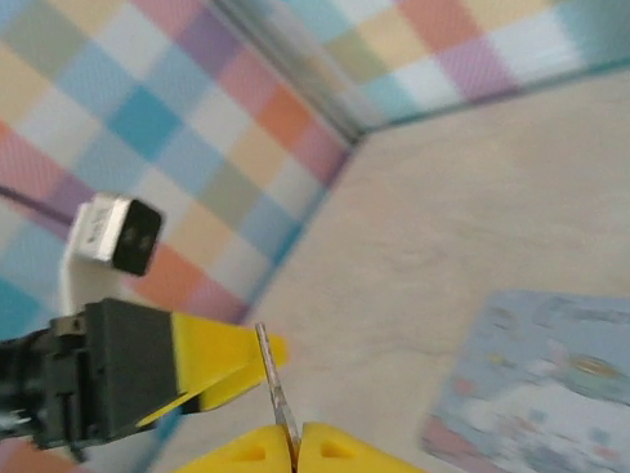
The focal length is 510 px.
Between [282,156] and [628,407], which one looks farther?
[282,156]

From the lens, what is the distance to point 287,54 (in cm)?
87.5

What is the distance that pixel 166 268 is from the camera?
79.1 cm

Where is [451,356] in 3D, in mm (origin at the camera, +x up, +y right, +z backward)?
(-109, 124, -461)

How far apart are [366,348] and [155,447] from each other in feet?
1.468

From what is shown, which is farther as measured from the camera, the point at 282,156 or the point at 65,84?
the point at 282,156

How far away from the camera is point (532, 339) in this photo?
325mm

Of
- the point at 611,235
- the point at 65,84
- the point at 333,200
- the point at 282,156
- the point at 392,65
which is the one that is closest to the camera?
the point at 611,235

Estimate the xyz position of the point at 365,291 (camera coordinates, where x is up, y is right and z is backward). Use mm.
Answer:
(-67, 60, -615)

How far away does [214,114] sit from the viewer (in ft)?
2.730

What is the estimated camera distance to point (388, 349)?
1.716ft

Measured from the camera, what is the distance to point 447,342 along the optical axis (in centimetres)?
47.4

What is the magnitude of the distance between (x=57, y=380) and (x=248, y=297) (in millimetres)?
649

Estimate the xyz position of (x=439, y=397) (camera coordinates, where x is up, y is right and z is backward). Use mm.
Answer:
(-110, 85, -346)

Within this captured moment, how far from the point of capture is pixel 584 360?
29.4 cm

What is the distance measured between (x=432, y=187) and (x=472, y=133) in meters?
0.090

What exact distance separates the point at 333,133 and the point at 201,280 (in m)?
0.368

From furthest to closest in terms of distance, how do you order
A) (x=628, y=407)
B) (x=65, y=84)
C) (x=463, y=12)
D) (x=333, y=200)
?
1. (x=333, y=200)
2. (x=65, y=84)
3. (x=463, y=12)
4. (x=628, y=407)

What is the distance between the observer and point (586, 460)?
25.9 centimetres

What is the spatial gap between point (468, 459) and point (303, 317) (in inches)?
15.32

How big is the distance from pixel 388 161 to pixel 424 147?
0.068 metres

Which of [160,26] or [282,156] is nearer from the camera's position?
[160,26]

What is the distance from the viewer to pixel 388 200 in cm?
71.3
